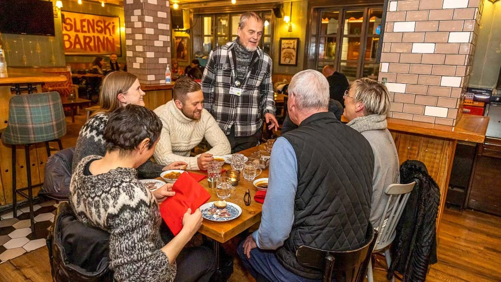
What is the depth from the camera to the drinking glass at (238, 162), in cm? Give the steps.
Opposite edges: (238, 153), (238, 171)
Physical span across the view ≈ 12.0 cm
Span in pixels = 171 - 153 = 18 px
Focal length ≈ 320 px
Distance from the camera = focal length × physical span / span in pixels = 320 × 12.0 / 18 = 213.3 cm
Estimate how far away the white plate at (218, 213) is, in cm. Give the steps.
Opposite edges: (201, 211), (242, 212)
Physical span across the view ≈ 20.7 cm
Span in pixels = √((242 - 201)² + (212 - 211)²) = 41 px
Distance from the camera = focal length × physical span / span in pixels = 320 × 20.7 / 41 = 161.6 cm
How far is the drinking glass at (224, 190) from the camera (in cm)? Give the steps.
Opposite edges: (224, 176), (224, 200)
Physical span across the view ≈ 12.9 cm
Span in pixels = 200 - 176 = 24 px
Distance from the camera = focal length × physical span / span in pixels = 320 × 12.9 / 24 = 172.0 cm
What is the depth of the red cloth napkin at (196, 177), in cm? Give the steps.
Opposite edges: (187, 171), (206, 178)
Physical span across the view ≈ 12.5 cm
Span in pixels = √((206 - 187)² + (178 - 171)²) = 20 px
Distance from the camera = focal length × physical span / span in pixels = 320 × 12.5 / 20 = 200.0 cm
